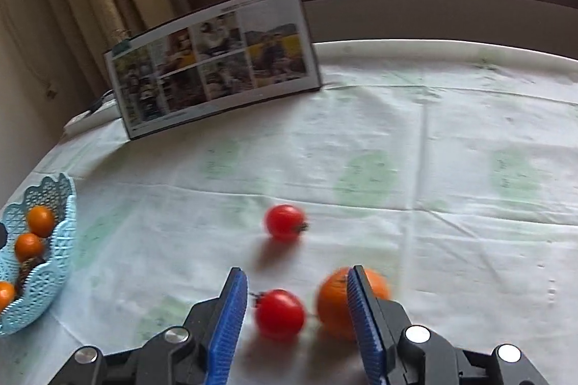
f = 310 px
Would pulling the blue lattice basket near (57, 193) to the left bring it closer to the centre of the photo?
no
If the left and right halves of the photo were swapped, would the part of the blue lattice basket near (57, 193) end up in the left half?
no
